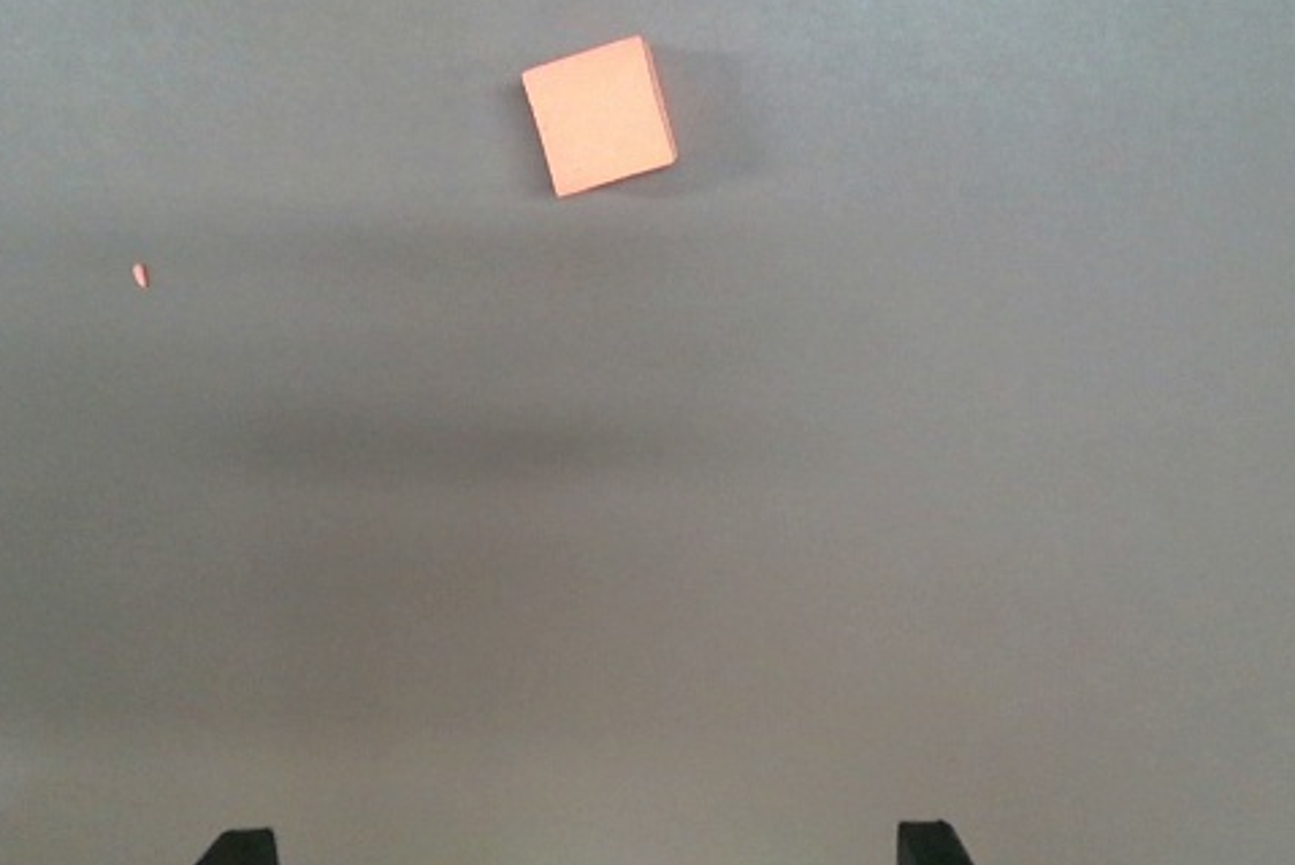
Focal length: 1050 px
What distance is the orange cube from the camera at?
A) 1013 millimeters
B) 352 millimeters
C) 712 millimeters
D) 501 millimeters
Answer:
D
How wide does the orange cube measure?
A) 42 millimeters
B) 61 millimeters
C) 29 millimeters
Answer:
B
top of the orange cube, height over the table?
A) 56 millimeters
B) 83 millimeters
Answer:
A
